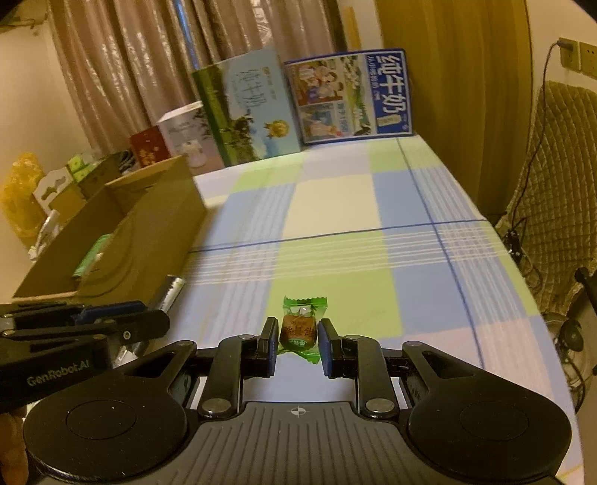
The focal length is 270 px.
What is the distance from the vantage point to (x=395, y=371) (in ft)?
0.28

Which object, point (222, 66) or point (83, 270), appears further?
point (222, 66)

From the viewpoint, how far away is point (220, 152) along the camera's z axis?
662 mm

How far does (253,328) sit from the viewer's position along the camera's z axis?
0.31 meters

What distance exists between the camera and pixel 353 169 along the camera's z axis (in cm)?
53.5

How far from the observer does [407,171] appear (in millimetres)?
488

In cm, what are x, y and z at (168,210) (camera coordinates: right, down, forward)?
(-19.6, -7.3, 39.0)

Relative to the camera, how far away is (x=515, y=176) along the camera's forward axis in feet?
2.41

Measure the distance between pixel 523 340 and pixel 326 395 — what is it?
0.21 metres

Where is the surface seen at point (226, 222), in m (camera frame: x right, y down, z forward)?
(-0.127, -0.066, 0.491)

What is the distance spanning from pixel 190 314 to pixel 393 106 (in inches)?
24.11

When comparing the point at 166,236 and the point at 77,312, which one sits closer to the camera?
the point at 77,312

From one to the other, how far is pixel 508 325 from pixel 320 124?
1.956 ft

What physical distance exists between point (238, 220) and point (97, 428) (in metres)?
0.46

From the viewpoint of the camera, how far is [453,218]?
0.36m

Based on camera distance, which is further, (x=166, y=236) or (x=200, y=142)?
(x=200, y=142)

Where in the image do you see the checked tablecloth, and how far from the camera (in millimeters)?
[336, 209], 444 millimeters

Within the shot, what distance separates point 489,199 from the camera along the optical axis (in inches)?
31.82
